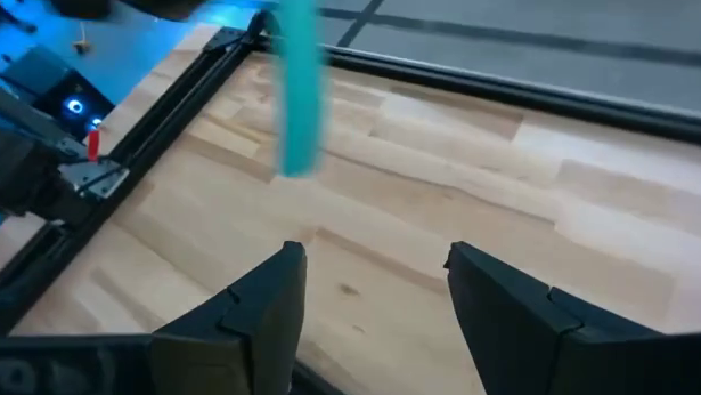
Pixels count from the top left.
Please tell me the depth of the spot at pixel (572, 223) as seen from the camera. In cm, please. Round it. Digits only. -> 35
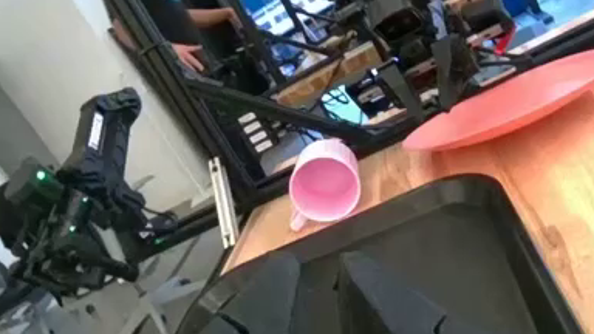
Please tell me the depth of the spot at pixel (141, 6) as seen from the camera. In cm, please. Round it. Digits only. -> 75
